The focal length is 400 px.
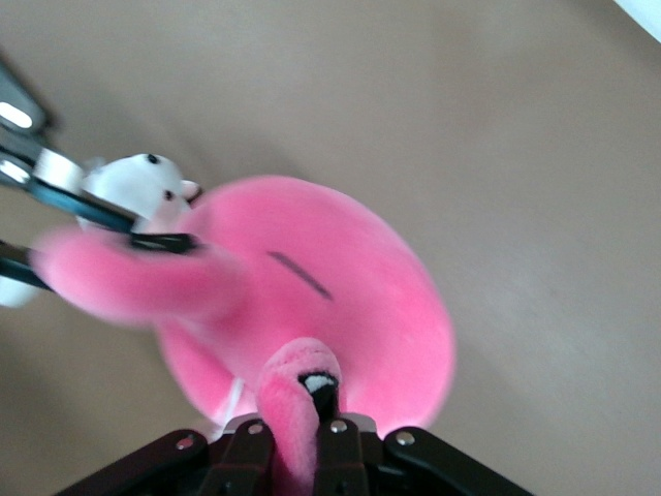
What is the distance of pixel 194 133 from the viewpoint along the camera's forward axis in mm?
561

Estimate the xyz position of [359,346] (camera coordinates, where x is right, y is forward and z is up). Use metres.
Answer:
(0.010, 0.149, -0.036)

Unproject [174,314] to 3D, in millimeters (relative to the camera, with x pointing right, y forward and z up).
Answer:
(-52, 130, -21)

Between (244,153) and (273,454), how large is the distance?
490 millimetres

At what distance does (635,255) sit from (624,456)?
0.242 m

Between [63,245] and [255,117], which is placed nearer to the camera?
[63,245]

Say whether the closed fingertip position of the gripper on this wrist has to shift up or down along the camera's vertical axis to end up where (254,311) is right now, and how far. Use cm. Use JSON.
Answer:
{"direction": "up", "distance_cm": 3.8}

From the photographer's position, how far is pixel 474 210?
0.499 meters

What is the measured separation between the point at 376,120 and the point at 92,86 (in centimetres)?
42.6

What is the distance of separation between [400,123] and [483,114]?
4.05 inches

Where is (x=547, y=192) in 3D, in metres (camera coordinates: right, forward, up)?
(0.261, 0.483, 0.069)

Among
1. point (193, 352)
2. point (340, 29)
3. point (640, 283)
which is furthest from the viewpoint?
point (340, 29)

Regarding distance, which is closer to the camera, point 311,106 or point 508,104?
point 508,104

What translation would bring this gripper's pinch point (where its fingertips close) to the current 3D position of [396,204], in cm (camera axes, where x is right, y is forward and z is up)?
(9.2, 35.2, 11.8)

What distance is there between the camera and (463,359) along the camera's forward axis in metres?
0.507

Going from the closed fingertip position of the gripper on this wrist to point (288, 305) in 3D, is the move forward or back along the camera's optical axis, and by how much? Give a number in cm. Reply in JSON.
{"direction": "back", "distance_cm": 1.9}

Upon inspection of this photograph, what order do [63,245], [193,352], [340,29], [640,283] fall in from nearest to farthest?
[63,245] → [193,352] → [640,283] → [340,29]

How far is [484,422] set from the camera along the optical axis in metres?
0.504

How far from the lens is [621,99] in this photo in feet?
1.526

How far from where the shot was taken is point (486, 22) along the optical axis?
1.602 ft

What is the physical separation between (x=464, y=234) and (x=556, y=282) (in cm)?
12.4

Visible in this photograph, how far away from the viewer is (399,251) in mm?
169

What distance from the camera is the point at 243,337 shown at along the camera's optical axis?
0.143m

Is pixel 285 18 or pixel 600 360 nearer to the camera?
pixel 600 360

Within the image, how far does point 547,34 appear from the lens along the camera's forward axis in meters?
0.477

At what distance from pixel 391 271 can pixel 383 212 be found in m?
0.362

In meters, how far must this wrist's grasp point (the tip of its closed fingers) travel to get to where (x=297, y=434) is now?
0.053
